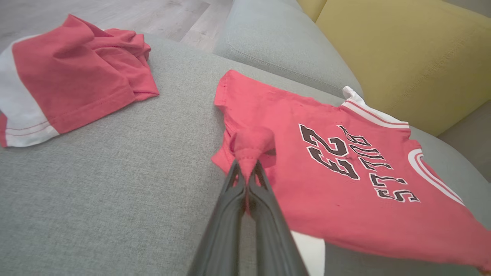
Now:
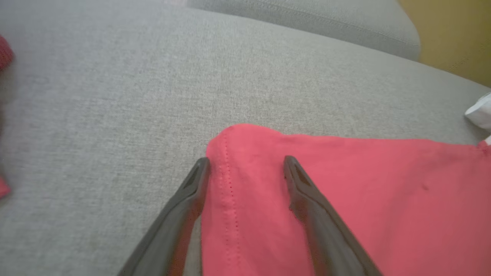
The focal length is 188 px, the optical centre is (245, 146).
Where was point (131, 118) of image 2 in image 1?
[198, 86]
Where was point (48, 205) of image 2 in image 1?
[172, 101]
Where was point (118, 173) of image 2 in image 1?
[195, 99]
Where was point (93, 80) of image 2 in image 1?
[183, 73]
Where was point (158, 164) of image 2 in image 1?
[209, 100]
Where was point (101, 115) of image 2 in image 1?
[188, 83]
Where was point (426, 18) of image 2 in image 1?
[369, 81]
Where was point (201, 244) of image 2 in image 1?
[223, 120]
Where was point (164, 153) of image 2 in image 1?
[211, 98]
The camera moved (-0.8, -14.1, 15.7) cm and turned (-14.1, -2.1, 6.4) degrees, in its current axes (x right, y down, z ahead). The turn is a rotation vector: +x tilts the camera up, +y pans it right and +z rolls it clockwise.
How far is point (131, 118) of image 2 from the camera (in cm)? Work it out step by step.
In image 1: (198, 86)
Lens distortion: small
Without the rotation = (198, 86) rotated by (14.1, 2.1, -6.4) degrees = (190, 37)
Disparity in y = 37 - 118 = -81 px
Pixels from centre = 37 - 146 = -109 px
Depth = (focal length * move down - pixels from centre * move ahead) / disparity = (188 * (-14.1) - (-109) * 15.7) / (-81) = (-2650.8 - (-1711.3)) / (-81) = -939.5 / (-81) = 11.6 cm
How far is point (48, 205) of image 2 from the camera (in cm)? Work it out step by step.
In image 1: (172, 101)
Lens distortion: too large to triangulate
Estimated depth ≈ 8.4 cm
